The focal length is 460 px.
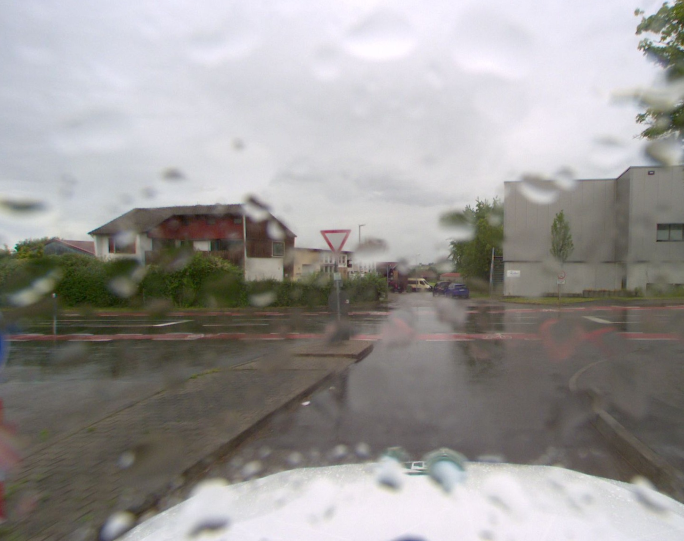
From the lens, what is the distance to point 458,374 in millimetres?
8027

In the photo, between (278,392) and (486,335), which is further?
(486,335)

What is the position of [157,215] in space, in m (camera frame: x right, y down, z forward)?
(-16.00, -4.82, 44.59)

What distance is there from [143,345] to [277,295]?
1140 inches

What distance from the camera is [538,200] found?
132 ft

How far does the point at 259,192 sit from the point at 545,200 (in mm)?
35257

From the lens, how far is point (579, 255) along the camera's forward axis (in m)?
39.0

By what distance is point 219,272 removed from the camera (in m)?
32.4

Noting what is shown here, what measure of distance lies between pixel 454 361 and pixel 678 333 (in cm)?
924

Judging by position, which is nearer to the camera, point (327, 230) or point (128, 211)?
point (327, 230)

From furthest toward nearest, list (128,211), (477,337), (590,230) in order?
(128,211) > (590,230) > (477,337)

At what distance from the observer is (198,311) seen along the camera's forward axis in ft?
100

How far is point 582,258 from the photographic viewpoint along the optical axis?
39.0m

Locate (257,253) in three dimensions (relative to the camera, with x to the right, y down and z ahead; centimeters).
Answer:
(-698, -141, 4196)

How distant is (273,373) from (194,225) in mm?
38223

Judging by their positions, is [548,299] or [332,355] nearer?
[332,355]

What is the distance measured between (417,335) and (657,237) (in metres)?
28.5

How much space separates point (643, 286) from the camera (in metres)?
32.9

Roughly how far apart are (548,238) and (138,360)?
42362 millimetres

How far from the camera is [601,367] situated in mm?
7769

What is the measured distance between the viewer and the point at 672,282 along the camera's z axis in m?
32.2

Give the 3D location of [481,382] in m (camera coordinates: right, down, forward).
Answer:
(2.31, 1.82, 7.18)

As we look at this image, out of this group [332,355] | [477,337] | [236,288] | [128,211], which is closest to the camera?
[332,355]
